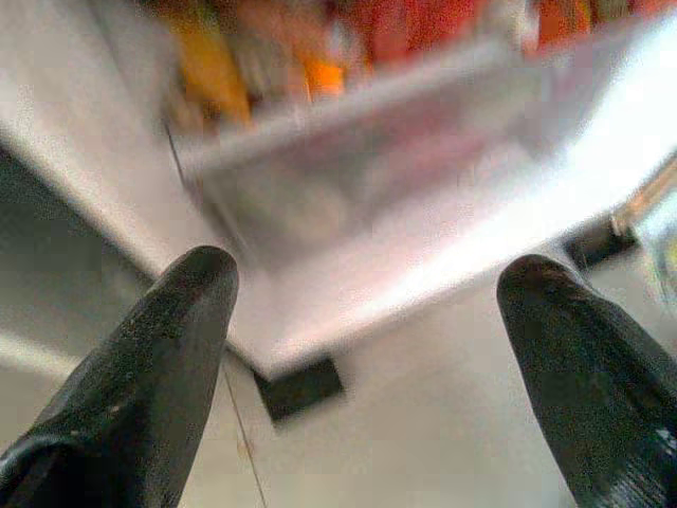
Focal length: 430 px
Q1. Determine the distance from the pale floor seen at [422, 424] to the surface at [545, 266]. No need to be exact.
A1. 23 inches

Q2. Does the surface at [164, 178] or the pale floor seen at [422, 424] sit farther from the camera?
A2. the pale floor seen at [422, 424]

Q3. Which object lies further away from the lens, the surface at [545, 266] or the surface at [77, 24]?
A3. the surface at [77, 24]

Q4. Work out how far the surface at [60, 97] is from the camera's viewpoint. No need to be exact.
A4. 8 inches

